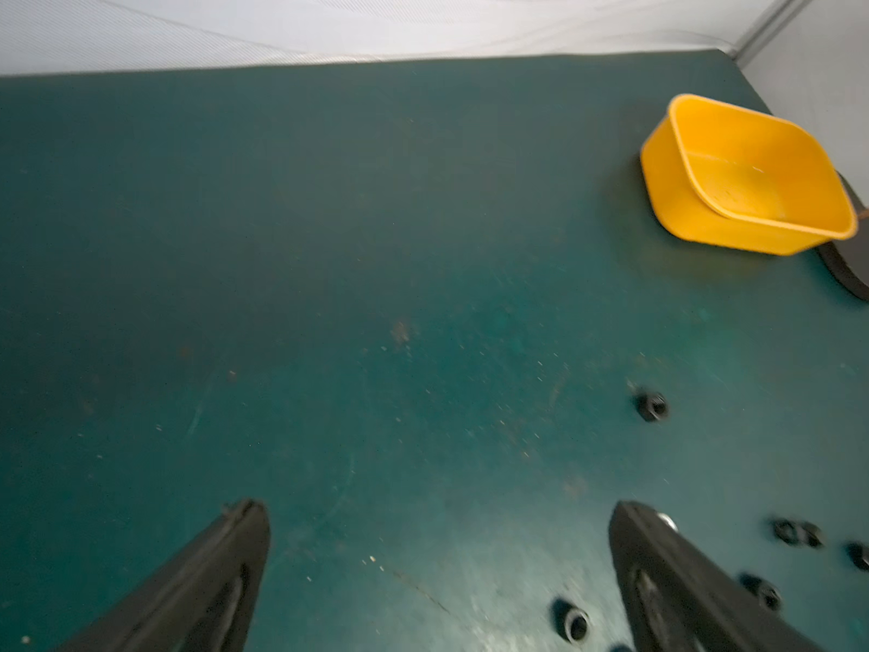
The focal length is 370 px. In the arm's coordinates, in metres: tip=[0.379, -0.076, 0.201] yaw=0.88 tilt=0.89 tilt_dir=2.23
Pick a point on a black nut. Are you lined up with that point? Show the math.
Black nut: pixel (653, 408)
Going straight down, the gripper lands at: (372, 492)
Offset right in the image ≈ 0.252 m
Offset up in the image ≈ 0.063 m
Image right, in the arm's axes = (cos(yaw), sin(yaw)) = (cos(0.88), sin(0.88)) = (0.637, 0.771)
Image up, in the arm's axes = (-sin(yaw), cos(yaw)) = (-0.771, 0.637)
Move = offset right · image right + offset up · image up = 0.252 · (0.637, 0.771) + 0.063 · (-0.771, 0.637) = (0.112, 0.234) m
Target = tip + move = (0.379, -0.076) + (0.112, 0.234) = (0.491, 0.158) m
Distance to move = √(0.112² + 0.234²) = 0.259 m
Lined up (within 0.02 m)? 0.259 ≥ 0.02, so no
